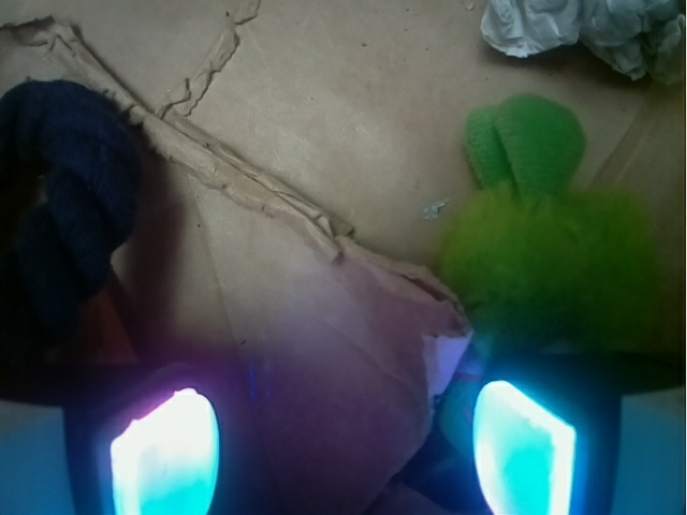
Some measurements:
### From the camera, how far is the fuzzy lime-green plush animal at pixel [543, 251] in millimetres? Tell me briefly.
Close to 82 millimetres.

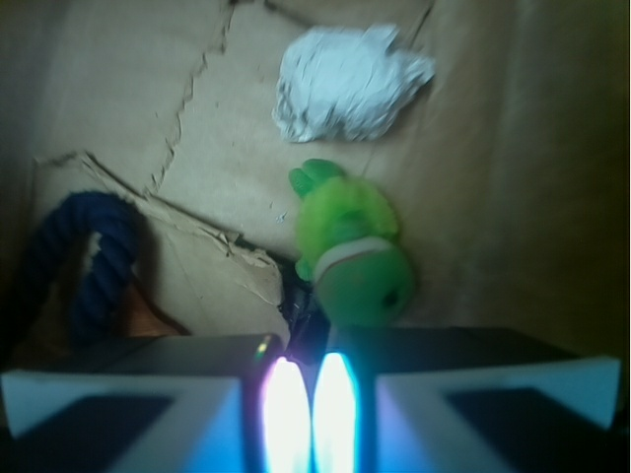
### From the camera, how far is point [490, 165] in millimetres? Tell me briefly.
Close to 143 millimetres.

